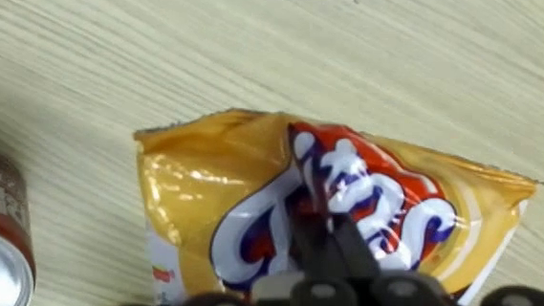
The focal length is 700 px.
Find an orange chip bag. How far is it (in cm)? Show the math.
Position in the image: (243, 166)
Opposite edges: (145, 209), (524, 204)
Size in the image = √((524 - 145)² + (209 - 204)²) = 379 px
Actual size ≈ 9.6 cm
Depth = focal length × actual size / size in the image = 700 × 9.6 / 379 = 17.7 cm
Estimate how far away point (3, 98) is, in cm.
36.7
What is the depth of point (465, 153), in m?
0.458
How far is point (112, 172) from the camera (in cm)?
39.8
